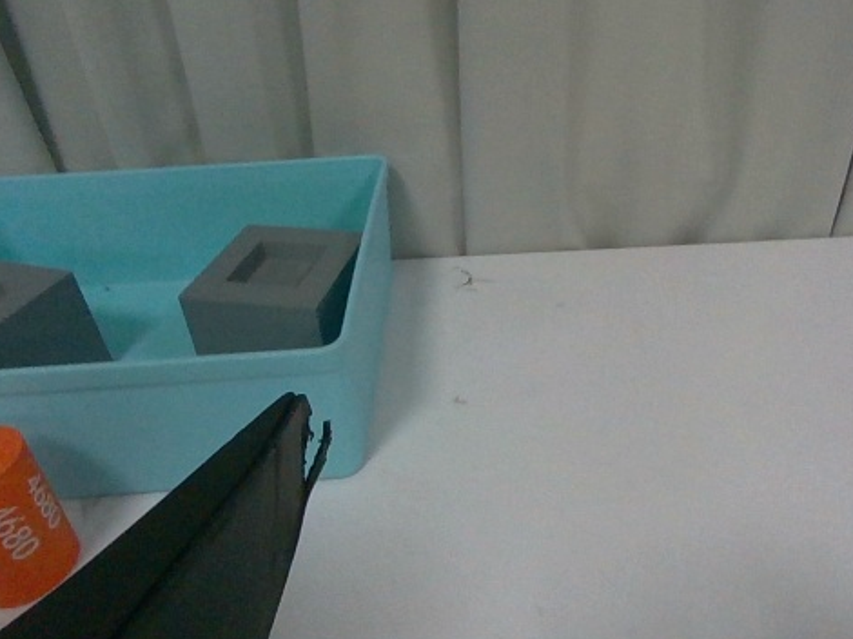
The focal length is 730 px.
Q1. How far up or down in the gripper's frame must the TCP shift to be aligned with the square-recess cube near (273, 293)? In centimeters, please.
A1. It's 17.9 cm down in the gripper's frame.

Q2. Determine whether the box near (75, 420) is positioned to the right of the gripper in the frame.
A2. nope

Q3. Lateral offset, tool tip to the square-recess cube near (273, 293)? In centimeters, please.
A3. Looks like 15.6 cm left.

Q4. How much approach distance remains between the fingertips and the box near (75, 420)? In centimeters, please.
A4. Roughly 20.1 cm.

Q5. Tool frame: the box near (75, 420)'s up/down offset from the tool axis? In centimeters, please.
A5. 20.2 cm down.

